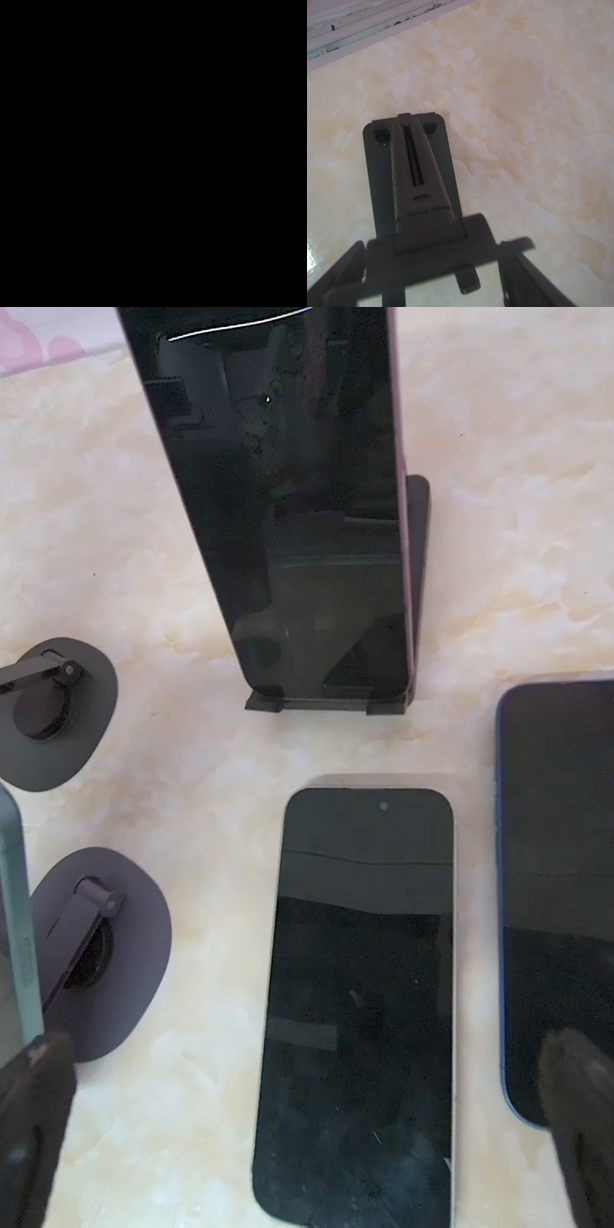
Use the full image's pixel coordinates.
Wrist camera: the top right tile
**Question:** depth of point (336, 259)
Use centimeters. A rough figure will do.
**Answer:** around 12 cm

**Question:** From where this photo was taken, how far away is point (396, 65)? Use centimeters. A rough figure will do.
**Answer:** around 15 cm

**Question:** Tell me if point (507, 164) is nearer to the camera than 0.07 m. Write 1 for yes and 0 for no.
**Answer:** 0

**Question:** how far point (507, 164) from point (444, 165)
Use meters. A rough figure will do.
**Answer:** around 0.06 m

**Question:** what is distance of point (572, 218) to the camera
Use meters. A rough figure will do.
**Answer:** around 0.19 m

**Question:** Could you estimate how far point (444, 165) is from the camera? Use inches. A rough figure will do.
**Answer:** around 6 in

